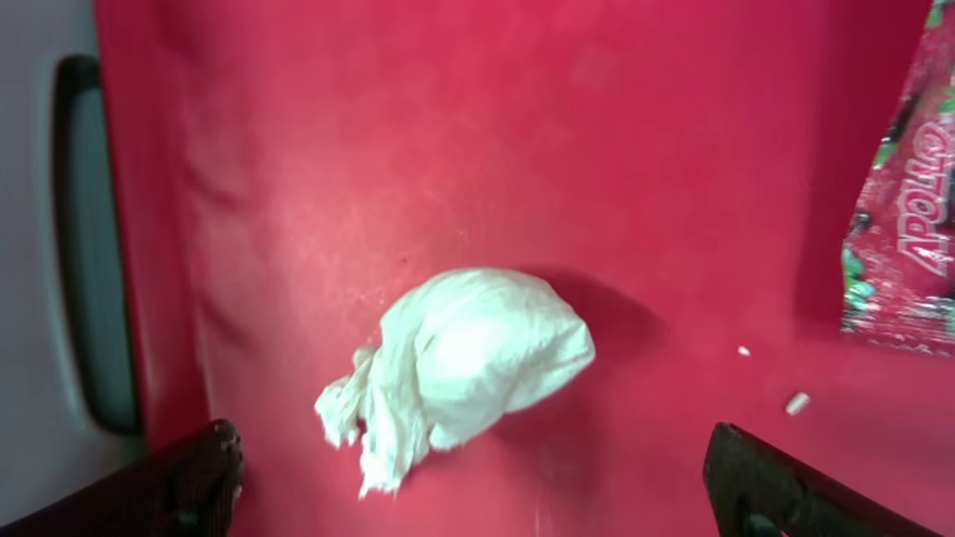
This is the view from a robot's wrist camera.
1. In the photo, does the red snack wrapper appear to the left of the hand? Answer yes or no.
no
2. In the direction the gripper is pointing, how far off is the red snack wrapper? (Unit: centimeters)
about 2.9 cm
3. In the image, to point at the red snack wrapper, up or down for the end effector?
up
